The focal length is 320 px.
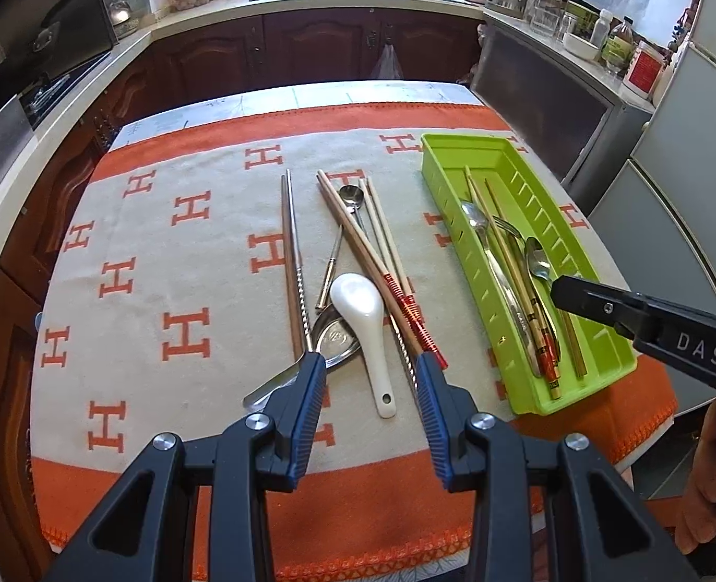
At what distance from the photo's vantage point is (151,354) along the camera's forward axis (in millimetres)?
225

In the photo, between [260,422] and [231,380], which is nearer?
[260,422]

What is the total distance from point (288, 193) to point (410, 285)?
0.512 feet

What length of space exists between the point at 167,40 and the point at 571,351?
1138 millimetres

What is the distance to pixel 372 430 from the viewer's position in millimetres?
209

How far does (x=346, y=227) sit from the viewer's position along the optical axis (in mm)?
287

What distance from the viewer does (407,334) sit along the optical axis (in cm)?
23.5

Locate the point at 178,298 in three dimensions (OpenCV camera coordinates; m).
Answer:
(-0.158, 0.008, 0.252)

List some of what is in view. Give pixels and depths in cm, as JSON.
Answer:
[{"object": "green tray", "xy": [607, 363], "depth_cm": 21.7}, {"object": "grey cabinet", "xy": [552, 96], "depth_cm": 61.1}, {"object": "small metal spoon", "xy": [351, 196], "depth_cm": 30.7}, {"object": "white ceramic spoon", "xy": [361, 310], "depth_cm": 23.4}]

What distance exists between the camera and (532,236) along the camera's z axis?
303 mm

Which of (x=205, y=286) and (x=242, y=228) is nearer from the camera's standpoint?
(x=205, y=286)

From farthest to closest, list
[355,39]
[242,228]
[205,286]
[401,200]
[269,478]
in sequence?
[355,39] > [401,200] > [242,228] > [205,286] > [269,478]

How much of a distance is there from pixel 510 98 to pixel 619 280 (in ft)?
2.534

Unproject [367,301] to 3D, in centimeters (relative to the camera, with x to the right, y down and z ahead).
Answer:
(0.7, 0.8, 24.2)

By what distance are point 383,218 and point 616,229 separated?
0.626 meters

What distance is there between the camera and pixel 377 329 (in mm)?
233

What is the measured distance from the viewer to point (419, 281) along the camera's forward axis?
0.273 metres

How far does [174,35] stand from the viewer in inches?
23.12
